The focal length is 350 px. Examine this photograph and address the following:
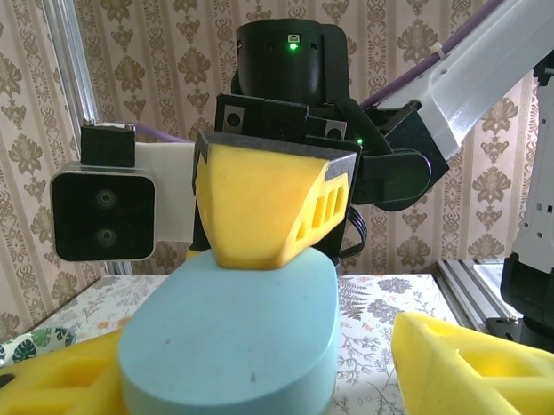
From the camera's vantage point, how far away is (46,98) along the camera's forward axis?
66.5 cm

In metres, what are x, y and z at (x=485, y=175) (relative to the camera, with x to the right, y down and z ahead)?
(0.398, -0.061, 0.654)

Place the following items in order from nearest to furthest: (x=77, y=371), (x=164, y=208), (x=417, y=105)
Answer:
(x=77, y=371)
(x=164, y=208)
(x=417, y=105)

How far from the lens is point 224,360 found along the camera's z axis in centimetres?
5.3

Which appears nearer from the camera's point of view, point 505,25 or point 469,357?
point 469,357

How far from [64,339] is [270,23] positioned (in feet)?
1.68

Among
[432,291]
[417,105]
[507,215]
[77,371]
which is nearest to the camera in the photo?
[77,371]

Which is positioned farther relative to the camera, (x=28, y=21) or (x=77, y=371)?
(x=28, y=21)

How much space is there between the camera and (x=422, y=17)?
602mm

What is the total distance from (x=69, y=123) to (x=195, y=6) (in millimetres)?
354

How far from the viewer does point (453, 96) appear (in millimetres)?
250

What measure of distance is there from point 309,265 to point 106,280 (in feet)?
2.62

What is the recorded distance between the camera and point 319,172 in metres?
0.09

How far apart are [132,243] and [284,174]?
98mm

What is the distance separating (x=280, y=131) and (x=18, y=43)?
0.70 metres

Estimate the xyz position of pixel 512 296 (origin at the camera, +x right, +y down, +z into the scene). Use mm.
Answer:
(267, 101, 388)

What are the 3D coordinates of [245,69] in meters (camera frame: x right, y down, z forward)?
(-0.019, -0.086, 0.214)

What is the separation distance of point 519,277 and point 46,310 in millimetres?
763

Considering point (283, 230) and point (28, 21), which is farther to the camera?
point (28, 21)

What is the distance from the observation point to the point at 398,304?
0.58m

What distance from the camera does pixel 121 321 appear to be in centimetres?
60.2

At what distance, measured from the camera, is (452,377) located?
0.205 feet

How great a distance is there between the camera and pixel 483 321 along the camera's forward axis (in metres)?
0.52
